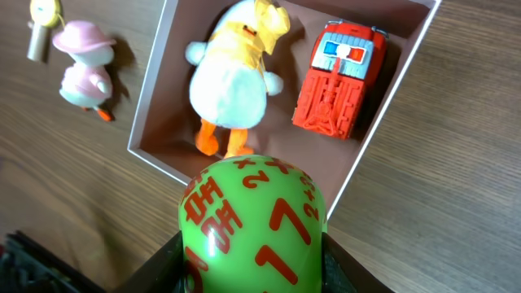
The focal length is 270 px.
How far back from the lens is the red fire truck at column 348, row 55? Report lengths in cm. ~19.3 centimetres
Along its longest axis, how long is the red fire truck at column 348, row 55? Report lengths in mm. ~91 millimetres
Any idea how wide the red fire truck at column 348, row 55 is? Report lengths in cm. ~4.8 centimetres
